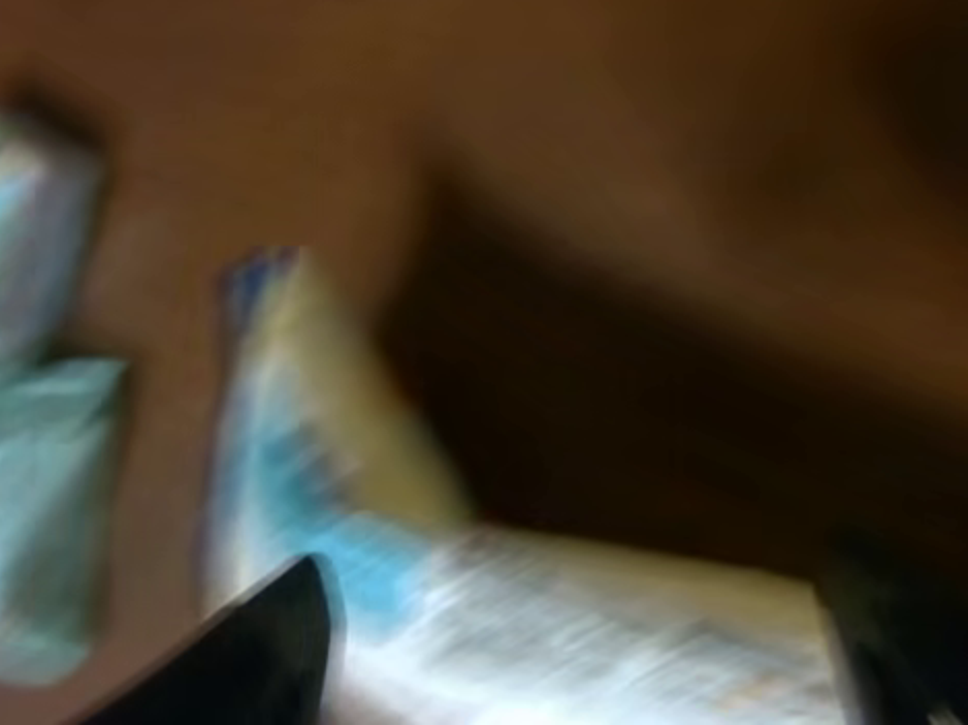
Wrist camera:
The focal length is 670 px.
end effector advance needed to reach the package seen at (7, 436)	11.7 centimeters.
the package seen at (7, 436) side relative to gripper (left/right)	Left.
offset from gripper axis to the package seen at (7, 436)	Left by 18.5 centimeters / down by 4.7 centimeters.
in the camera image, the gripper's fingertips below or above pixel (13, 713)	Above.
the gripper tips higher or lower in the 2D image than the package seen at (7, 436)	Lower.
